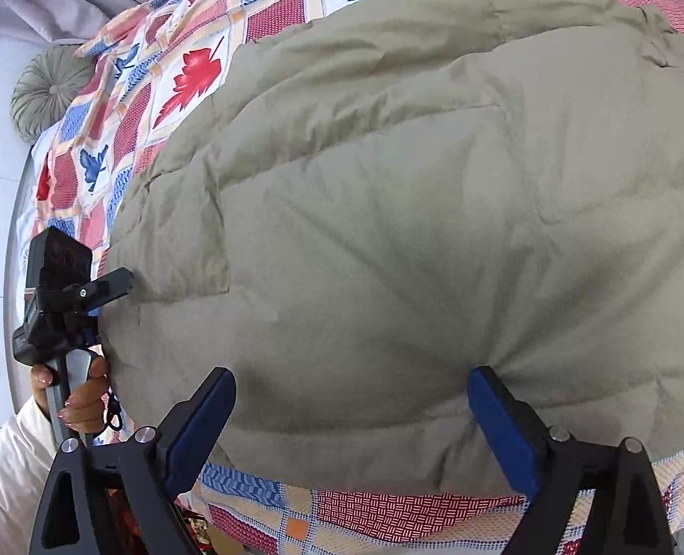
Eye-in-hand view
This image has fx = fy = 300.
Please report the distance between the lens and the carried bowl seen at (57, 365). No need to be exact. No carried bowl in this image
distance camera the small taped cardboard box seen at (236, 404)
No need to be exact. Not in frame
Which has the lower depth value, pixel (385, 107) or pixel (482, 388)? Pixel (482, 388)
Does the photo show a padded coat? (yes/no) Yes
